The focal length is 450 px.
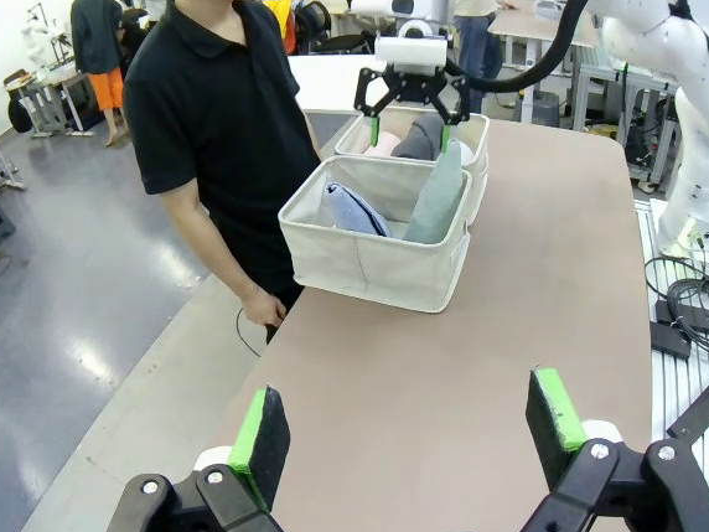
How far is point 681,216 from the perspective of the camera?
35.40 inches

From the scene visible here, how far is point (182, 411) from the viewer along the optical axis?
5.266 feet

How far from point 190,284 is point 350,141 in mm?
1504

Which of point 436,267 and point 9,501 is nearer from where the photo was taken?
point 436,267

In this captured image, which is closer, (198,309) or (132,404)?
(132,404)

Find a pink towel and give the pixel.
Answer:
[386, 146]

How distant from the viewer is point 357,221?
28.03 inches

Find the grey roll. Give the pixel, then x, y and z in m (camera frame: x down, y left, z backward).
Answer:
(425,132), at (-0.269, -0.143, -0.869)

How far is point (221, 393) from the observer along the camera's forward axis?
5.426 ft

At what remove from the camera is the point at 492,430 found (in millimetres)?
553

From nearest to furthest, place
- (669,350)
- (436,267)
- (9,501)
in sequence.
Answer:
(436,267) < (669,350) < (9,501)

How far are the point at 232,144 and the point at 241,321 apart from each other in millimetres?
1240

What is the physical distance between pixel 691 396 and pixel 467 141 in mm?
713

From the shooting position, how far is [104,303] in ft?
6.917

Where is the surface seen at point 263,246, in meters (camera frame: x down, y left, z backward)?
(-0.042, 0.194, -0.941)

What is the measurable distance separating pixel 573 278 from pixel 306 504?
22.39 inches

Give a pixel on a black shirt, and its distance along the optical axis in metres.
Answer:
(224, 120), 0.766 metres

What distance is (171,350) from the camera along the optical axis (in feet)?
6.034

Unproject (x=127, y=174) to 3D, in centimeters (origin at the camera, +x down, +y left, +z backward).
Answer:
(-70.0, 174.7, -310.1)

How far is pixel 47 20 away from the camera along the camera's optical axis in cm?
383.0
